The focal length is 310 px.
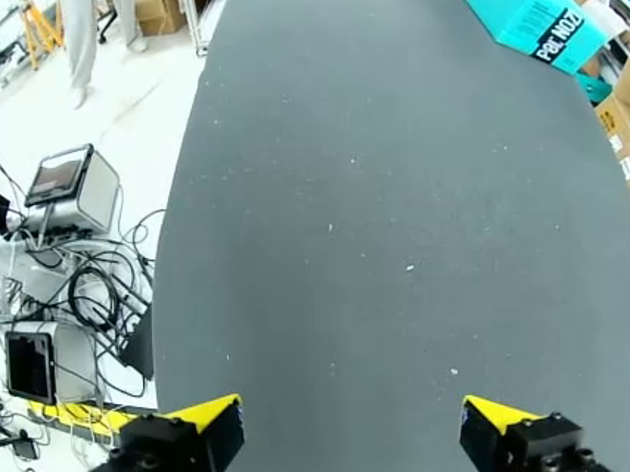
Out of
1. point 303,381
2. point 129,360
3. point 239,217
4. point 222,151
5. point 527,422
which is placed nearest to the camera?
point 527,422

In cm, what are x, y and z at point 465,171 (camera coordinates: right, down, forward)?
(15.5, -7.2, 29.5)

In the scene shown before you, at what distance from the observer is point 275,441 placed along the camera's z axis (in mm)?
199

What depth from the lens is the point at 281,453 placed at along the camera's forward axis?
195 millimetres

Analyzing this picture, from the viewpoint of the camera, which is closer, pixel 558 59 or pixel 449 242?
pixel 449 242

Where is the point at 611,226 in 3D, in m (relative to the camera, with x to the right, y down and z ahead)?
(0.427, -0.037, 0.299)

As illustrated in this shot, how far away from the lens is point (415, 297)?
0.245 m

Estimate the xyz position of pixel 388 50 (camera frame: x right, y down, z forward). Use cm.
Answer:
(9.1, -25.6, 36.0)

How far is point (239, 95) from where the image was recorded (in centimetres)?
31.3

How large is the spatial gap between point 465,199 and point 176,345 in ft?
0.971

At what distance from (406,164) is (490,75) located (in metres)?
0.257

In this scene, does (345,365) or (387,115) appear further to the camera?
(387,115)

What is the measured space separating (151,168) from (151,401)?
2.622 ft

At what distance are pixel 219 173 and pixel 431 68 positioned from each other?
303 mm

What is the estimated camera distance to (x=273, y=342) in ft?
0.743

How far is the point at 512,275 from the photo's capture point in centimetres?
25.7

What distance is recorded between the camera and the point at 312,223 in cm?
26.2

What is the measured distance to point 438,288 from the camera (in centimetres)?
24.8

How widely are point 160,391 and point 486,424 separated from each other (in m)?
0.237

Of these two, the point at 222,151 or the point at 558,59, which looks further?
the point at 558,59

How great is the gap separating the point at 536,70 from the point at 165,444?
2.203 ft

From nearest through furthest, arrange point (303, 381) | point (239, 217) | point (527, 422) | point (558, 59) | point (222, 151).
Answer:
point (527, 422), point (303, 381), point (239, 217), point (222, 151), point (558, 59)

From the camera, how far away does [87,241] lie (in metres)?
0.861
